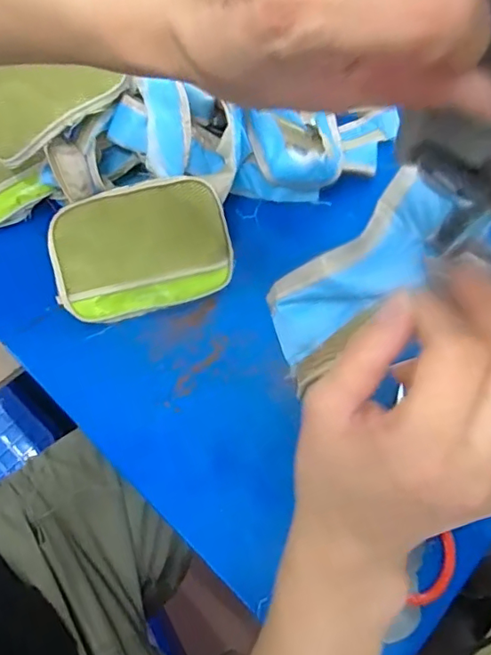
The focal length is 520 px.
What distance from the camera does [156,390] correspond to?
0.554 m

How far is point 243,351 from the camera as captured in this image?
1.847 ft

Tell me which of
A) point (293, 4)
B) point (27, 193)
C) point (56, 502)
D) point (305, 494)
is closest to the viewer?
point (293, 4)

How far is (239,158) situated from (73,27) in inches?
17.60

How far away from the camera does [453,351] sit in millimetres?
195

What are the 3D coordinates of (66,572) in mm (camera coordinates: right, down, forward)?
(-171, 234, 500)

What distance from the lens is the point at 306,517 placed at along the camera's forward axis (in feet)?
0.784

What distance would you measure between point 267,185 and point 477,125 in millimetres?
463

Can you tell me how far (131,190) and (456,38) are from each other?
48.1cm

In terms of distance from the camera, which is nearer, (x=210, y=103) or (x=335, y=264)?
(x=335, y=264)

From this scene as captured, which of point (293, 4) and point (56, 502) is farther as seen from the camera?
point (56, 502)

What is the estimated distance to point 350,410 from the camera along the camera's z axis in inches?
9.06

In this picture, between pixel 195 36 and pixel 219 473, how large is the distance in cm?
41.3

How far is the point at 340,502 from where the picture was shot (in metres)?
0.217

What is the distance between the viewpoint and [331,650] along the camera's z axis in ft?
0.747

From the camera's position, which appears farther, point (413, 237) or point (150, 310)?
point (150, 310)

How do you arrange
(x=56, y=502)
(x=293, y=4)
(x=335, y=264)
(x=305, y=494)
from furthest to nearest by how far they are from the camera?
(x=56, y=502) → (x=335, y=264) → (x=305, y=494) → (x=293, y=4)

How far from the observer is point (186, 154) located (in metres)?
0.609

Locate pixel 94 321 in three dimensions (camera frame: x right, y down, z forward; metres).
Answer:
(-0.166, -0.006, 0.576)

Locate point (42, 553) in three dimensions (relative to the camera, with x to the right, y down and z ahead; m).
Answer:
(-0.194, 0.216, 0.498)

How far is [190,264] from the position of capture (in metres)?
0.579

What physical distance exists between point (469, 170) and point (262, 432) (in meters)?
0.355

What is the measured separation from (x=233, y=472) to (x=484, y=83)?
1.381 feet
